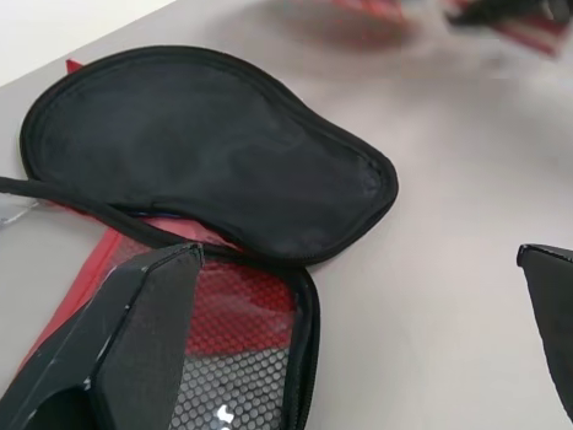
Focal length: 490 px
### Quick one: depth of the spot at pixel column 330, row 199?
Depth: 27.7 centimetres.

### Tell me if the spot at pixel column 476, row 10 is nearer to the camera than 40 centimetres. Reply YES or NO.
YES.

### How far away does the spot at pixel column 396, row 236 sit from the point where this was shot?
Around 26.4 centimetres.

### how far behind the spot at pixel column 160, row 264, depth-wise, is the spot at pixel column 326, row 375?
12.8 centimetres, approximately.

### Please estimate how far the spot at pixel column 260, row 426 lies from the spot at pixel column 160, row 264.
That's roughly 13.5 centimetres.

